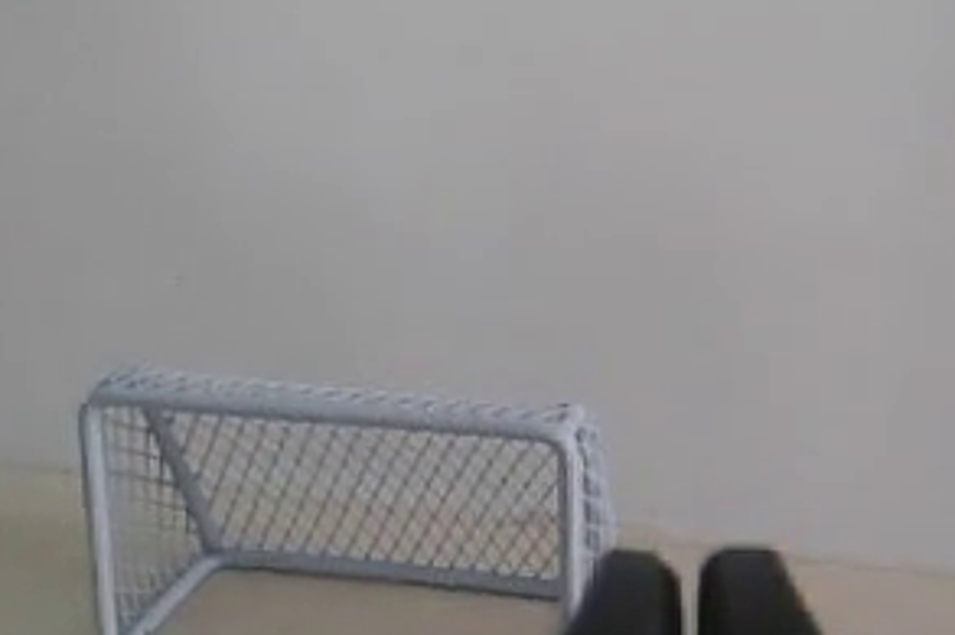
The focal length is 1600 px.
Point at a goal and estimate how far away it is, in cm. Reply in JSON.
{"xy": [213, 477], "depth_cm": 75.6}
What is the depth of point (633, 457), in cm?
77.0
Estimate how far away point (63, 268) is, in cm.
81.2
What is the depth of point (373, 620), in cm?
71.2
